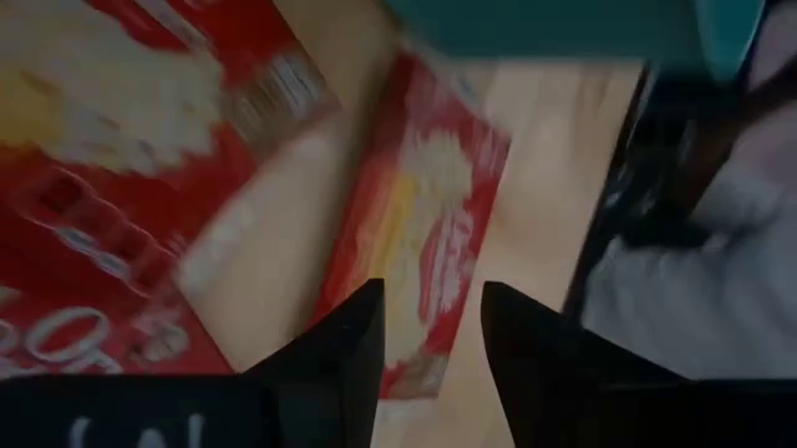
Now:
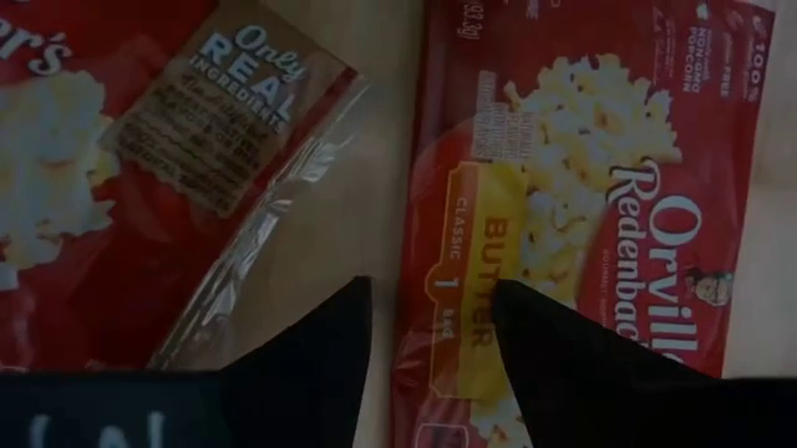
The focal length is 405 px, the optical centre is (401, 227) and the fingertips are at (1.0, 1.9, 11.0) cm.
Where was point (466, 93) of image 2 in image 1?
[401, 129]
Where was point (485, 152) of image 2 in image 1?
[404, 163]
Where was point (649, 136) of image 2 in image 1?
[463, 180]
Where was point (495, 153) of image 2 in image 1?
[407, 166]
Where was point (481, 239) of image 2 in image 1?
[392, 214]
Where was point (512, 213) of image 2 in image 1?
[405, 204]
